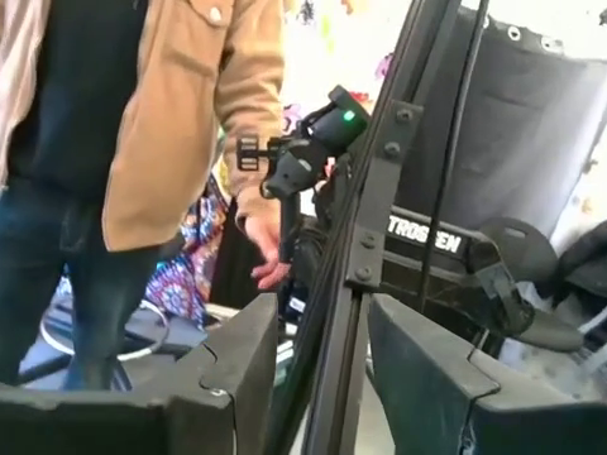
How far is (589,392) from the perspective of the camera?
195.9 cm

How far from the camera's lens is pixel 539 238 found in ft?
7.031

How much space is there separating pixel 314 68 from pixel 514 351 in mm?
1680

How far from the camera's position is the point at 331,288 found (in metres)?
0.226

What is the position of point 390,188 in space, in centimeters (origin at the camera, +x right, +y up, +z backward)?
(5.0, 2.2, -24.0)

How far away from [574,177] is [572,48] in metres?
0.626

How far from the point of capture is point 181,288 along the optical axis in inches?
77.87

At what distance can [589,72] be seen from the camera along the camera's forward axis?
203.2 centimetres

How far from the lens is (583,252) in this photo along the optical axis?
6.171 ft

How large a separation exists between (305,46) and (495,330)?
158.1 centimetres

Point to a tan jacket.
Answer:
(165,114)

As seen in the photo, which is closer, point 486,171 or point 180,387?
point 180,387

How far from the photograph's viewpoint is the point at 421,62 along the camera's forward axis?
23.8cm

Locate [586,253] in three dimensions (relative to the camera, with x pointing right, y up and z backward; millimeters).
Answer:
(1255, -116, -1877)

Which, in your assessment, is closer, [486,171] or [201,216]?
[201,216]

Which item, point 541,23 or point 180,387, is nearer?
point 180,387

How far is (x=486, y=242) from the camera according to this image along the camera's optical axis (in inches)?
20.66

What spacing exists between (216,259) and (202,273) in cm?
9.6
